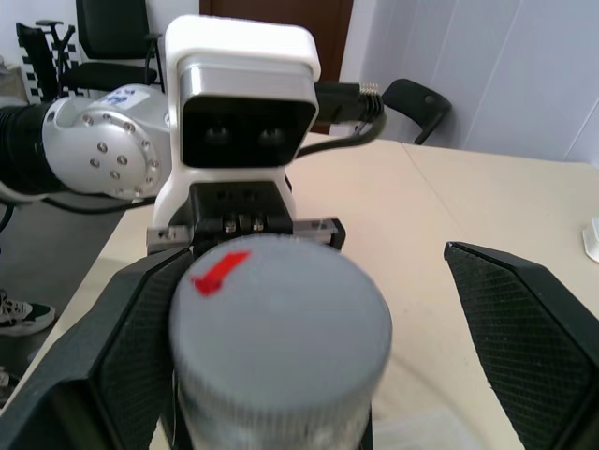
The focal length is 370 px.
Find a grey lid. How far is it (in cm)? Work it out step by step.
Position in the image: (290, 339)
Endpoints: (170, 328), (390, 328)
Size in pixels = 390 - 170 = 220 px
Physical size ≈ 4.5 cm
Depth = focal length · physical size / size in pixels = 370 · 4.5 / 220 = 7.6 cm
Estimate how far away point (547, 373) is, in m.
0.064
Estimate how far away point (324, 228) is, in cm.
15.4
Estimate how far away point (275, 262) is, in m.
0.084
